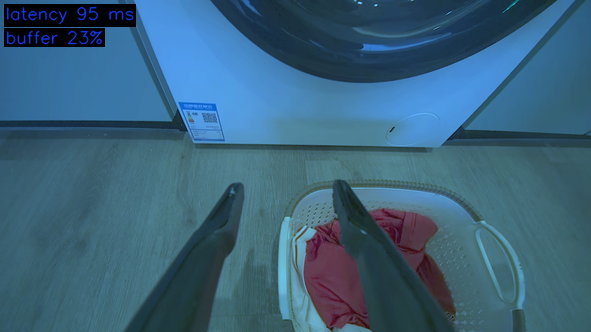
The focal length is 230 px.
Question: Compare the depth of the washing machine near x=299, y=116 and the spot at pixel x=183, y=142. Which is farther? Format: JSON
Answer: {"result": "spot at pixel x=183, y=142"}

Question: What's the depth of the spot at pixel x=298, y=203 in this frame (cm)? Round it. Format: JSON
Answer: {"result_cm": 32}

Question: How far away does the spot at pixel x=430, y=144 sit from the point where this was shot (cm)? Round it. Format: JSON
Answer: {"result_cm": 56}

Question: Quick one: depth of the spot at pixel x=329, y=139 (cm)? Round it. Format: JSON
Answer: {"result_cm": 52}

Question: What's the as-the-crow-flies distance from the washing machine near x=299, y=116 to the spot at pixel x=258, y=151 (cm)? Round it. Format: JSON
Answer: {"result_cm": 16}

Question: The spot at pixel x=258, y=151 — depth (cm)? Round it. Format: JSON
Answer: {"result_cm": 55}

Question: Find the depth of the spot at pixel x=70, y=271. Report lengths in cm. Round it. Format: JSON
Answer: {"result_cm": 37}

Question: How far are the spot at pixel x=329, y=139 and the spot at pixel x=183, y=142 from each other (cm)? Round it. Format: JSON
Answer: {"result_cm": 35}

